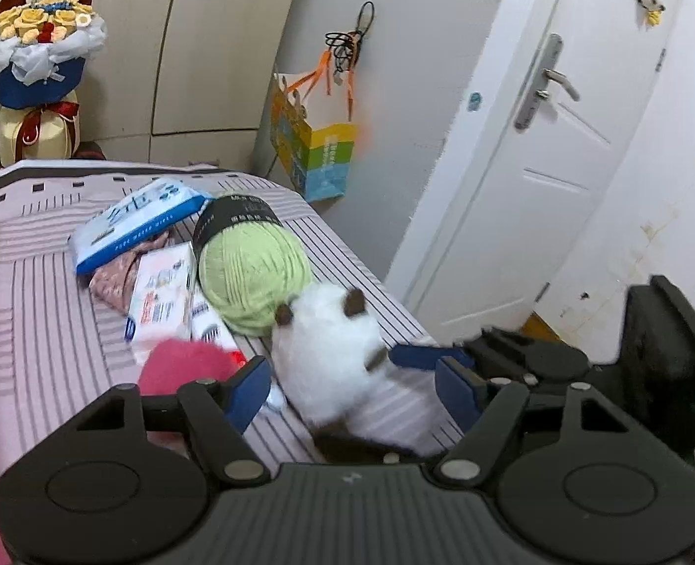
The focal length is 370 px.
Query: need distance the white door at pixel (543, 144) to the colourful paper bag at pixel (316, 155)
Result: The Euclidean distance from the white door at pixel (543, 144) to the colourful paper bag at pixel (316, 155) measures 525 mm.
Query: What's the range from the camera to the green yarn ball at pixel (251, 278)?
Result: The camera is separated from the green yarn ball at pixel (251, 278) by 235 mm.
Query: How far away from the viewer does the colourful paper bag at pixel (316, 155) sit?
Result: The distance from the camera to the colourful paper bag at pixel (316, 155) is 701 mm.
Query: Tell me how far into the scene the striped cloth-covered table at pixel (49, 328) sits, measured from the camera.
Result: Seen from the camera, the striped cloth-covered table at pixel (49, 328) lies at a depth of 199 mm.
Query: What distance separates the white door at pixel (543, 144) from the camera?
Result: The white door at pixel (543, 144) sits 730 mm from the camera.
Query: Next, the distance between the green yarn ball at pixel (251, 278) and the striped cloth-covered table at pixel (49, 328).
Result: A string stretched from the green yarn ball at pixel (251, 278) to the striped cloth-covered table at pixel (49, 328) would measure 160 mm.
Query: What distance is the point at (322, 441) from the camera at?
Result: The camera is separated from the point at (322, 441) by 211 mm.
